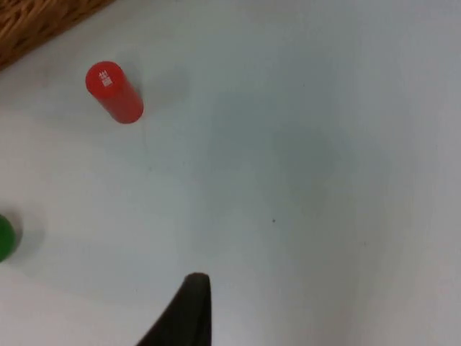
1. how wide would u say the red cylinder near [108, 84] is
approximately 27 mm
